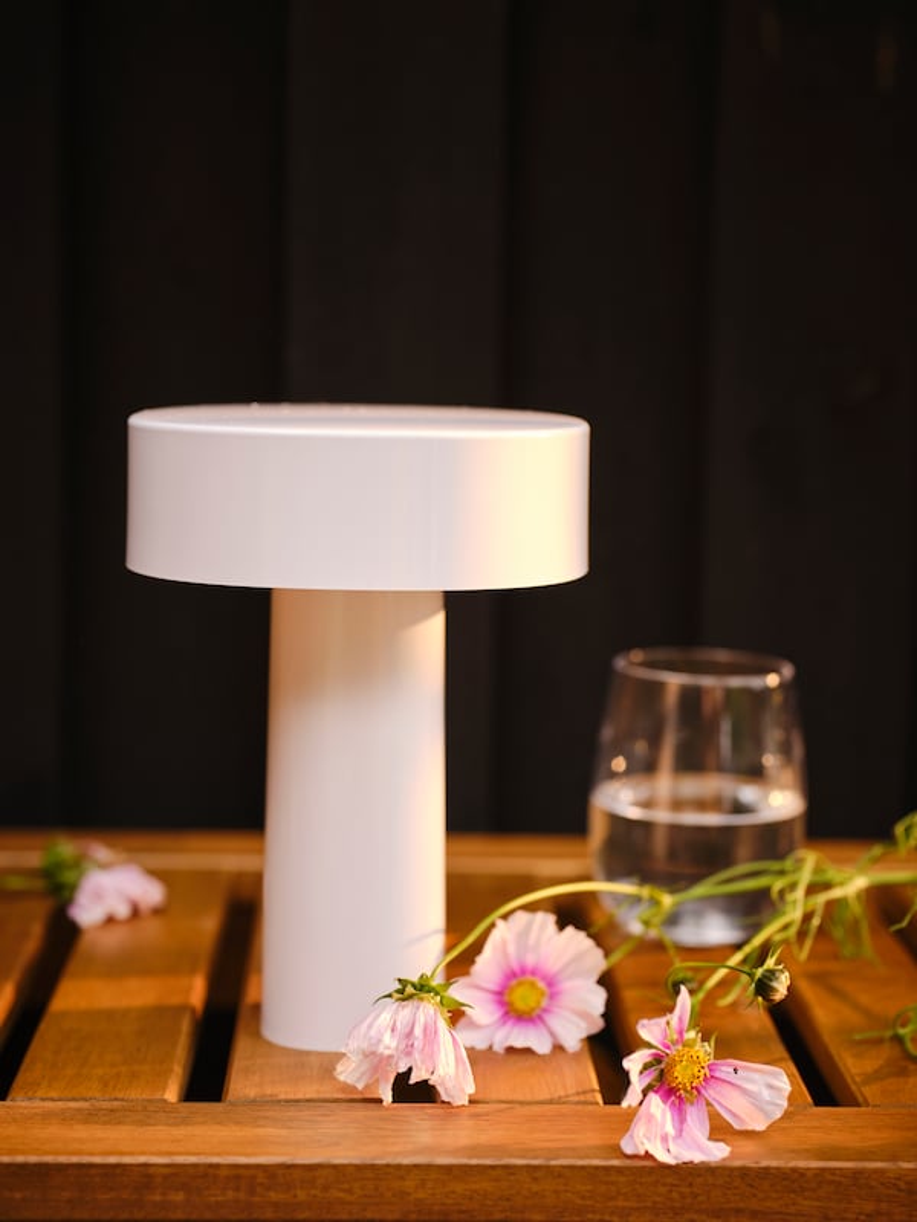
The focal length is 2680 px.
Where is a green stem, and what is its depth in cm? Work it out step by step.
Position in the image: (552, 894)
Opposite edges: (430, 973), (662, 891)
Span in the image = sqrt((662 - 430)**2 + (973 - 891)**2) = 246 px
Physical span ~ 10.7 cm
Distance = focal length * physical span / span in the image = 2680 * 10.7 / 246 = 116.6 cm
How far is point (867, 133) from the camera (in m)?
1.453
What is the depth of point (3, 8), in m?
1.426
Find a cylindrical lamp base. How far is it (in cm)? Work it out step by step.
Position in the image: (349, 805)
Opposite edges: (335, 1048), (367, 594)
Span in the image = sqrt((367 - 335)**2 + (1048 - 594)**2) = 455 px
Physical span ~ 18.5 cm
Distance = focal length * physical span / span in the image = 2680 * 18.5 / 455 = 109.0 cm
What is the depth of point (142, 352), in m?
1.489
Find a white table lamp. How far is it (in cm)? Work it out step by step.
Position in the image: (356, 646)
Opposite edges: (338, 1045), (366, 408)
Span in the image = sqrt((366 - 338)**2 + (1045 - 408)**2) = 638 px
Physical span ~ 25.7 cm
Distance = focal length * physical span / span in the image = 2680 * 25.7 / 638 = 108.0 cm
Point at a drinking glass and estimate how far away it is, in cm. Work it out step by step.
Position in the image: (696, 779)
Opposite edges: (683, 944), (708, 651)
Span in the image = sqrt((708 - 683)**2 + (944 - 651)**2) = 294 px
Physical span ~ 13.4 cm
Distance = focal length * physical span / span in the image = 2680 * 13.4 / 294 = 122.1 cm
